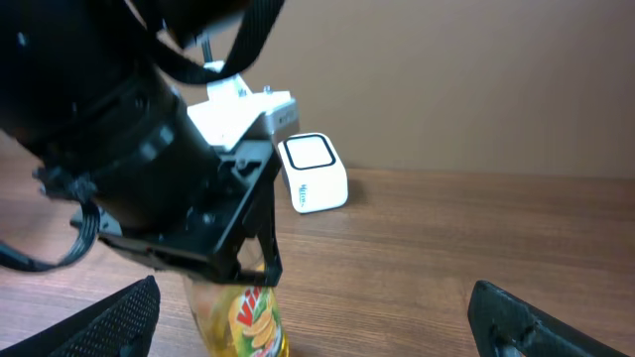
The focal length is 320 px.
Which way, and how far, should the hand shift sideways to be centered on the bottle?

Left: 48 mm

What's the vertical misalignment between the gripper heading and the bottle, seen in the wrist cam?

Down: 82 mm

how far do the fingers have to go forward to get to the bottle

71 mm

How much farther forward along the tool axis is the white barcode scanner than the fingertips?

369 mm

